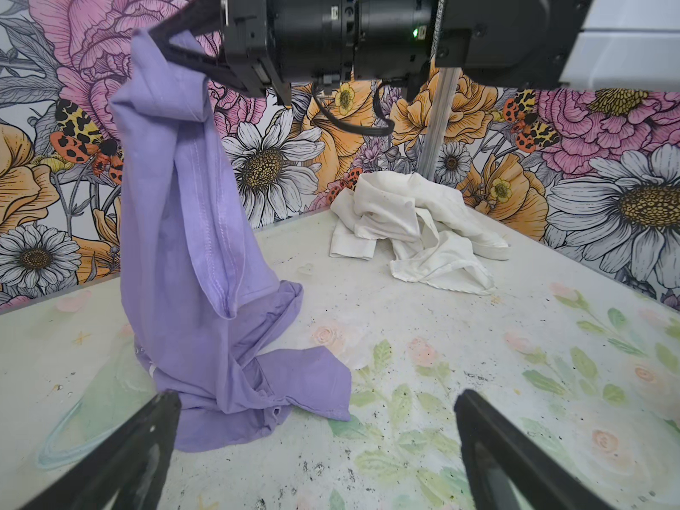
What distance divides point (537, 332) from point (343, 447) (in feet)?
1.213

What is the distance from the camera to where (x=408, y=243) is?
0.591 m

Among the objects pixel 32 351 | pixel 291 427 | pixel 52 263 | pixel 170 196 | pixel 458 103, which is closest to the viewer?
pixel 170 196

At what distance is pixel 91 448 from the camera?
0.323 m

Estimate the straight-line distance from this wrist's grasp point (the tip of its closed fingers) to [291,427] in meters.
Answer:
0.311

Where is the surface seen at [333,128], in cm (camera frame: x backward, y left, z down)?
(-70.5, 1.8, -29.4)

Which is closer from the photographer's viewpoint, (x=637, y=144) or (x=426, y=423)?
(x=426, y=423)

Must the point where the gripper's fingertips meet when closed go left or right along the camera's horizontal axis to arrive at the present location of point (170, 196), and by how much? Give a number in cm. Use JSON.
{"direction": "left", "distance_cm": 14.3}

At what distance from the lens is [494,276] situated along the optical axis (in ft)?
1.979

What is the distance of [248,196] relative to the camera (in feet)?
2.158

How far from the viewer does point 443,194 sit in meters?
0.638

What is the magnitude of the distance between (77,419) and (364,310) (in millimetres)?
424

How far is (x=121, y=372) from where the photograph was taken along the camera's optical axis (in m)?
0.394

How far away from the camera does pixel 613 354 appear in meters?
0.483

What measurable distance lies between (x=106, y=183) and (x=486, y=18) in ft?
1.958

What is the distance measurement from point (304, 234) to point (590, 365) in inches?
21.55

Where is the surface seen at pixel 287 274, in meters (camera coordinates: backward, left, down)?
(-0.569, 0.107, 0.036)

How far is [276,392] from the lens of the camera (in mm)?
382

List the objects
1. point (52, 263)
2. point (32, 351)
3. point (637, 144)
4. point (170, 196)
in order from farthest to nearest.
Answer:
1. point (637, 144)
2. point (52, 263)
3. point (32, 351)
4. point (170, 196)

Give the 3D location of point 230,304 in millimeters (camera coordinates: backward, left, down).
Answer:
(-253, 99, 41)

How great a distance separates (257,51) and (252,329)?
0.357m

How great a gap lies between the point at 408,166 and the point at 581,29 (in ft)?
2.622

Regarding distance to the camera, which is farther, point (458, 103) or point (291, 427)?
point (458, 103)

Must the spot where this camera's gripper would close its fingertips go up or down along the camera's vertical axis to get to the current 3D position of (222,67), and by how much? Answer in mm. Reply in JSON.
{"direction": "up", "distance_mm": 174}

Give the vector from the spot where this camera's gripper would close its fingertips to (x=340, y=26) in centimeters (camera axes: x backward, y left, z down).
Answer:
(-9.2, -0.8, -19.1)

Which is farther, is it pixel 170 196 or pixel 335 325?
pixel 335 325

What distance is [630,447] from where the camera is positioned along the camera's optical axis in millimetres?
383
